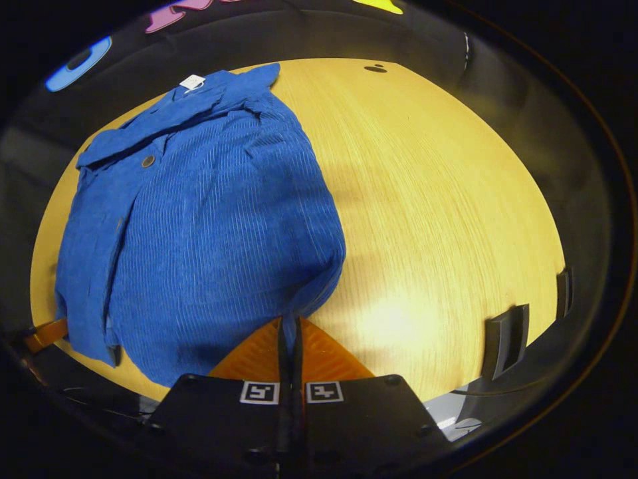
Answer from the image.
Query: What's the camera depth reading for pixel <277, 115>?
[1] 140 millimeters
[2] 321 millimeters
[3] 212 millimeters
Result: 3
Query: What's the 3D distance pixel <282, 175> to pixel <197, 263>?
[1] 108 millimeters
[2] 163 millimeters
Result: 1
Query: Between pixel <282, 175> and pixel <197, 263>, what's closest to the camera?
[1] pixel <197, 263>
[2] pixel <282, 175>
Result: 1
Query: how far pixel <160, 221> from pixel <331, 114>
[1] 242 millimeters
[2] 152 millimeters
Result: 1
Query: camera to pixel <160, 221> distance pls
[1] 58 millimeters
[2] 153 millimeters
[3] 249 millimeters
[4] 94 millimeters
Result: 2
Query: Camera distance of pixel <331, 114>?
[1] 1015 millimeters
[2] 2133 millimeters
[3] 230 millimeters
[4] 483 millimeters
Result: 3
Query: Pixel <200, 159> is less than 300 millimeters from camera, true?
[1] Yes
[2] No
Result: 1
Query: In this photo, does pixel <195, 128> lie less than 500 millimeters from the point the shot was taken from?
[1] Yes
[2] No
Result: 1
